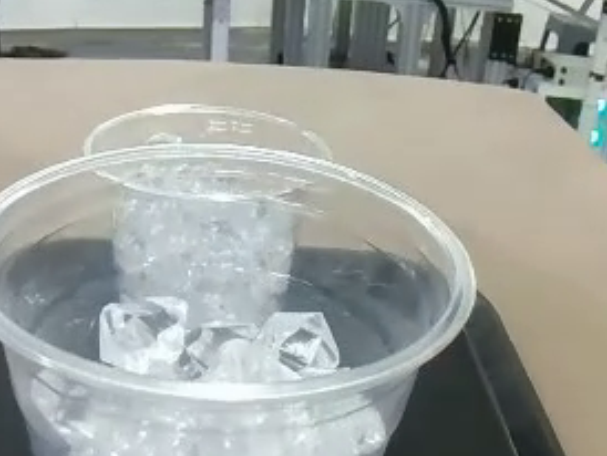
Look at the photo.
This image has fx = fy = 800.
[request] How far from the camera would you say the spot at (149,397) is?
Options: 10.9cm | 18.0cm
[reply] 10.9cm
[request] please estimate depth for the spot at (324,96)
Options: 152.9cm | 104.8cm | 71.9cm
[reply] 71.9cm
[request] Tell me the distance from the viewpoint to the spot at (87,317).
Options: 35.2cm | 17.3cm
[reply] 17.3cm
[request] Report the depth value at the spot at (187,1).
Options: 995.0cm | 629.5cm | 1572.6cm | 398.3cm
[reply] 398.3cm
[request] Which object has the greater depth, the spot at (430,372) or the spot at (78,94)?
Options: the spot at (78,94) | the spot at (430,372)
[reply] the spot at (78,94)
